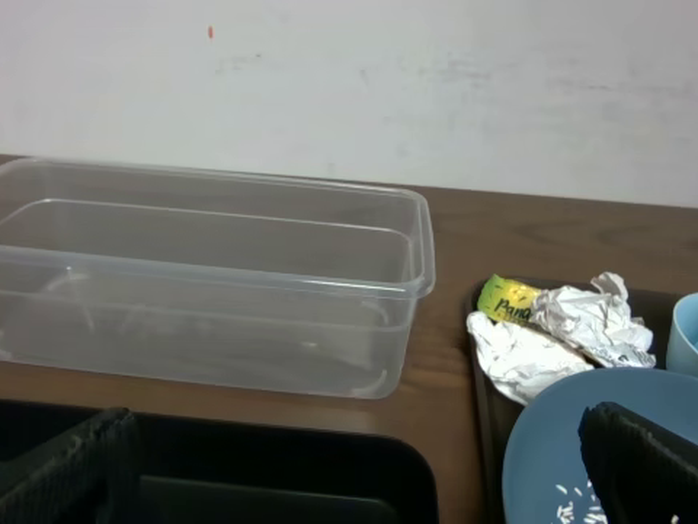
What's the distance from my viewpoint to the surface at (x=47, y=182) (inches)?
It's about 14.6 inches away.

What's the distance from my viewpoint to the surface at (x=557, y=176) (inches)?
It's about 22.7 inches away.

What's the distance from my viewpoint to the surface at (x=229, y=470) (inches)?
It's about 9.8 inches away.

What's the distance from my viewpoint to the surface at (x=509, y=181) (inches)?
It's about 23.0 inches away.

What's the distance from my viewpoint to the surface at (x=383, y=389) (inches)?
It's about 12.0 inches away.

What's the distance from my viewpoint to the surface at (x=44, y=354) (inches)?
It's about 12.4 inches away.

